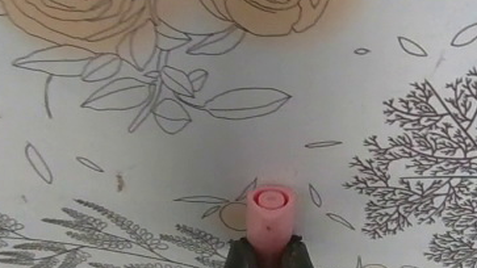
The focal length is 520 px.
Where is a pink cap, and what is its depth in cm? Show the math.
Pixel: (270, 205)
Opposite edges: (249, 240), (288, 240)
Span in pixels = 288 - 249 = 39 px
Physical span: about 1.1 cm
Distance from the camera = focal length * physical span / span in pixels = 520 * 1.1 / 39 = 14.7 cm
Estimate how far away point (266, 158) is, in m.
0.134
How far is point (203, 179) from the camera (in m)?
0.138
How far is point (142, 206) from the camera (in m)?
0.144
